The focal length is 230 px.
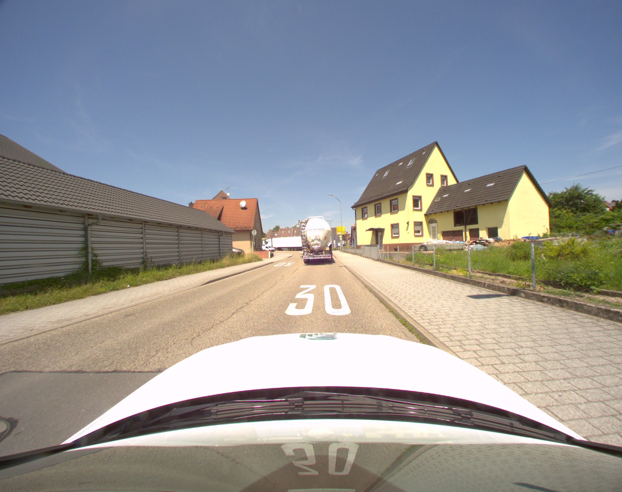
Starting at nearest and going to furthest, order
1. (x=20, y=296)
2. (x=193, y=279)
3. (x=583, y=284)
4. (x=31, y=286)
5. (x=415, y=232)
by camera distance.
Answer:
1. (x=583, y=284)
2. (x=20, y=296)
3. (x=31, y=286)
4. (x=193, y=279)
5. (x=415, y=232)

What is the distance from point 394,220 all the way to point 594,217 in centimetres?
3760

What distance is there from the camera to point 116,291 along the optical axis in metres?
8.32

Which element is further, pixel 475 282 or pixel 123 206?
pixel 123 206

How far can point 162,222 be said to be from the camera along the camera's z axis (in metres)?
12.5

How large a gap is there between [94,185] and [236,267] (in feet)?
29.6

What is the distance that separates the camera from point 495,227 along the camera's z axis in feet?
65.7

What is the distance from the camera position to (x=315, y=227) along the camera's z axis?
1802cm

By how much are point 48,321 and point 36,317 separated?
2.16 ft

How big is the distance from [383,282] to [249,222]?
91.1 feet

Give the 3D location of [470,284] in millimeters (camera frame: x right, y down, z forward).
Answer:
(4507, 1152, 6772)

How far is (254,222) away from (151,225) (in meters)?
20.7

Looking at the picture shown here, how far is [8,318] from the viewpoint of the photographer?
520 centimetres

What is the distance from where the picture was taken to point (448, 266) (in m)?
9.29

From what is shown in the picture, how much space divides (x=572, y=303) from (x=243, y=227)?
31.6m

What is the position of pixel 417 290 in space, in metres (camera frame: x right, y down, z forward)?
(2.93, 1.29, 6.71)

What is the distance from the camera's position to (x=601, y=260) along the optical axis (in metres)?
6.61

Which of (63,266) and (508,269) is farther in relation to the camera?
(63,266)

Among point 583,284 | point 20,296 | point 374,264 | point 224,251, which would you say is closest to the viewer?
point 583,284

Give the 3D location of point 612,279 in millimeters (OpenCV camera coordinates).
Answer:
(6461, 738, 5059)

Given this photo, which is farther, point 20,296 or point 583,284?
point 20,296

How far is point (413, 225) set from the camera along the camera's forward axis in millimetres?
25121

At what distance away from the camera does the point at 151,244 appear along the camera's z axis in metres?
12.3
